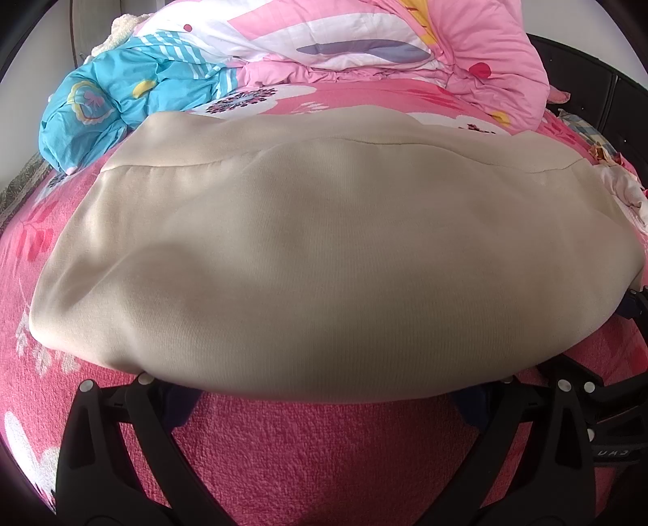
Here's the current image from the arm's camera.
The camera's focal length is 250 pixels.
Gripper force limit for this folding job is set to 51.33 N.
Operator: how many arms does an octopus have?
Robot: An octopus has eight arms.
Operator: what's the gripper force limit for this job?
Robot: The gripper force limit is 51.33 N.
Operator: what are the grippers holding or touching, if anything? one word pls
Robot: Fabric
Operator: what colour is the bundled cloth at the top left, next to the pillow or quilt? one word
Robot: Blue
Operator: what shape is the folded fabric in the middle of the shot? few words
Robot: Wide, rounded, roughly oval
Operator: Quick one: depth of the big beige knit garment located at (324, 259) in millimeters? No need to be exact. Write numbers in words.
Robot: eighty millimetres
